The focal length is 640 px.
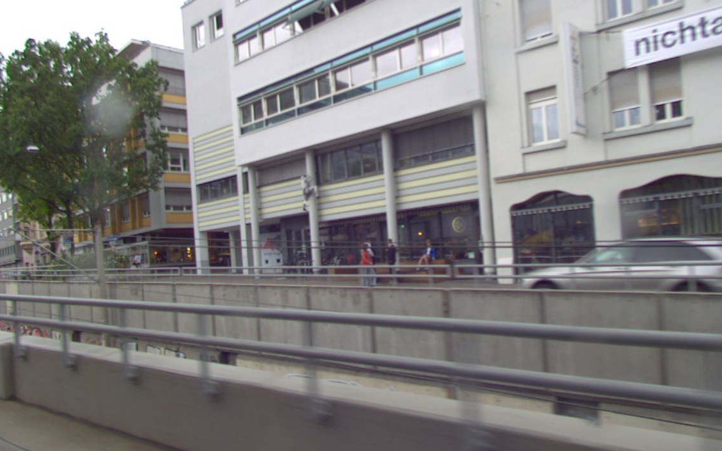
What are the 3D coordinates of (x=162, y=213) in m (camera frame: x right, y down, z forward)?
(-16.41, -0.89, 52.56)

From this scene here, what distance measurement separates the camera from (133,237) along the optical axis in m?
56.8

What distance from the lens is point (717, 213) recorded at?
19.3 m

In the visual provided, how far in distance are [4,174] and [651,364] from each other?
43864mm

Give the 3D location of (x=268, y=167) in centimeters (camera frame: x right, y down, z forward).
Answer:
(-488, -294, 3389)

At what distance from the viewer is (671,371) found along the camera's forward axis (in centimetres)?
989

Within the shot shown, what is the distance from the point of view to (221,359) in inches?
695

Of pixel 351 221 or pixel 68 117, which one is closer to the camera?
pixel 351 221

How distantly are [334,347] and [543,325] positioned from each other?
5171 mm

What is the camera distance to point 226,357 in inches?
699

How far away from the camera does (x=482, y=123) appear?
24.5 meters

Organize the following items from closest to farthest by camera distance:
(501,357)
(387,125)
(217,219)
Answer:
(501,357), (387,125), (217,219)

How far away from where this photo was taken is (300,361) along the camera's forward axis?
1527 centimetres

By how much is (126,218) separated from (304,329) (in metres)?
49.0

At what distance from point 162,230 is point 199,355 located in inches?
1432

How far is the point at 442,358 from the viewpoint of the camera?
41.3ft

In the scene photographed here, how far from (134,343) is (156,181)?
29.4 meters

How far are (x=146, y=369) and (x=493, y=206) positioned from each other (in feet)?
47.0

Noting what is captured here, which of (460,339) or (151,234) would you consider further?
(151,234)

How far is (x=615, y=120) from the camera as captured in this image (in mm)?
21320

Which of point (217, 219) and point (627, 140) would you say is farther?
point (217, 219)

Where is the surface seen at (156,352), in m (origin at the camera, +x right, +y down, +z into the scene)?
(-6.38, 3.87, 19.71)

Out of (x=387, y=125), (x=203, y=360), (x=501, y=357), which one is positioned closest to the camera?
(x=501, y=357)
